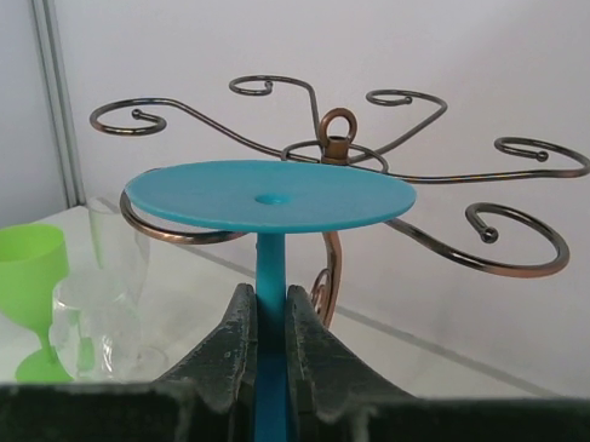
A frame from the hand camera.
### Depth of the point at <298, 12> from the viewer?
Approximately 22.7 inches.

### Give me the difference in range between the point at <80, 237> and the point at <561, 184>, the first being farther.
by 12.9 inches

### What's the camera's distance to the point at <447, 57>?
Approximately 19.9 inches.

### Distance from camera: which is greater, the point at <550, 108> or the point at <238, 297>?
The point at <550, 108> is deeper.

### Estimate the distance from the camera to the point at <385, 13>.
Estimated at 20.6 inches.

